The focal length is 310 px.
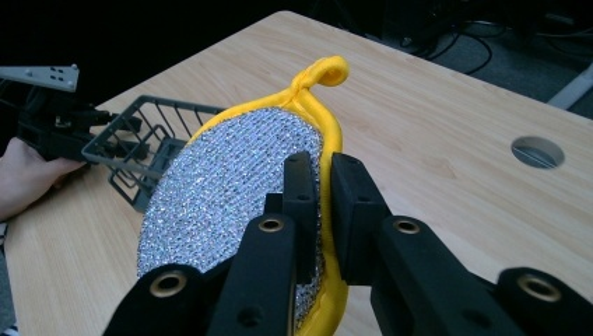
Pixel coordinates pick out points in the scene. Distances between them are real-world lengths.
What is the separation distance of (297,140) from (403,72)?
0.402 metres

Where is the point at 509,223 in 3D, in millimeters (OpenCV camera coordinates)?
(203, 53, 287)

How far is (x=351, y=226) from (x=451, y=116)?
36.8cm

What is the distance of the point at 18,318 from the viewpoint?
29.8 centimetres

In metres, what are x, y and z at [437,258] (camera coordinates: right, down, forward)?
(0.028, 0.018, 0.061)

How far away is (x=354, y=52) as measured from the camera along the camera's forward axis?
1.688ft

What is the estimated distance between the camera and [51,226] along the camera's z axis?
1.202 feet

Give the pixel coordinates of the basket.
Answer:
(144, 150)

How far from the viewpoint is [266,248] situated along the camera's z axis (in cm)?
6.3

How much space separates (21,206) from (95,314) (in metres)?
0.189

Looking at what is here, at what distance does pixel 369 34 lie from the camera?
4.847 ft

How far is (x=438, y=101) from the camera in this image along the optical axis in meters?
0.408

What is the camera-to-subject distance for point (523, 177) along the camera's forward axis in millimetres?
317

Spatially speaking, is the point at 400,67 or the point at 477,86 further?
the point at 400,67

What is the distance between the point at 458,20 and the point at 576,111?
745mm

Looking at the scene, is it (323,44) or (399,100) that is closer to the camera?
(399,100)

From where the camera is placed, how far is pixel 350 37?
55.1 cm

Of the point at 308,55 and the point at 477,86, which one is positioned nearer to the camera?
the point at 477,86
